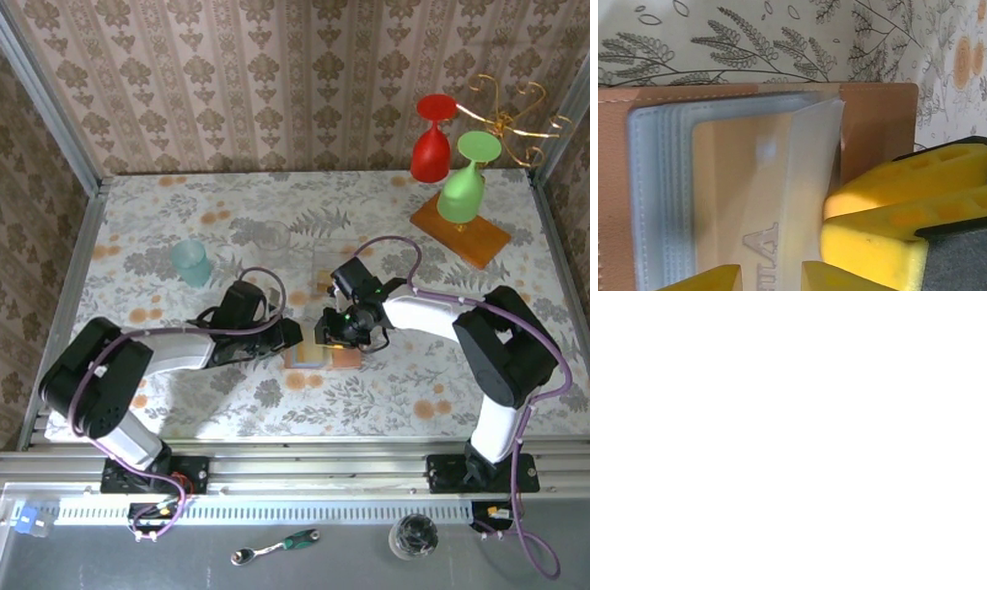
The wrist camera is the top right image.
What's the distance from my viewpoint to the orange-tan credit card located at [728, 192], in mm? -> It's roughly 105 mm from the lens.
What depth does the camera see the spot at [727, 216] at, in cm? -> Roughly 10.6 cm.
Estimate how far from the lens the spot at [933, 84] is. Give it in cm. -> I'd say 24.9 cm.
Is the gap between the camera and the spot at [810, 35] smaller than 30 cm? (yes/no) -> Yes
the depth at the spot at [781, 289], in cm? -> About 12.9 cm from the camera.
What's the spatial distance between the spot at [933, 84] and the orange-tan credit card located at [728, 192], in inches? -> I get 7.4 in.
